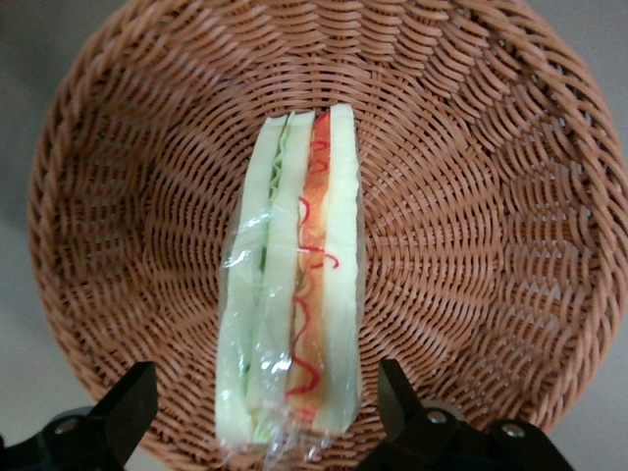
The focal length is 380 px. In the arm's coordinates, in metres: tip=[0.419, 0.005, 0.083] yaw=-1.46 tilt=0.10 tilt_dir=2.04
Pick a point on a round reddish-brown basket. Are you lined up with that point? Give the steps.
Round reddish-brown basket: at (494, 174)
Spot straight below the gripper: (288, 362)
Gap right in the picture ≈ 0.103 m
Gap up in the picture ≈ 0.078 m
Picture right, in the arm's axes = (cos(yaw), sin(yaw)) = (cos(-1.46), sin(-1.46)) = (0.111, -0.994)
Picture up, in the arm's axes = (-sin(yaw), cos(yaw)) = (0.994, 0.111)
Move = gap right × picture right + gap up × picture up = 0.103 × (0.111, -0.994) + 0.078 × (0.994, 0.111) = (0.089, -0.094) m
Target = tip + move = (0.419, 0.005) + (0.089, -0.094) = (0.508, -0.089) m
Distance to move = √(0.089² + (-0.094)²) = 0.129 m
Lined up (within 0.02 m)? 0.129 ≥ 0.02, so no
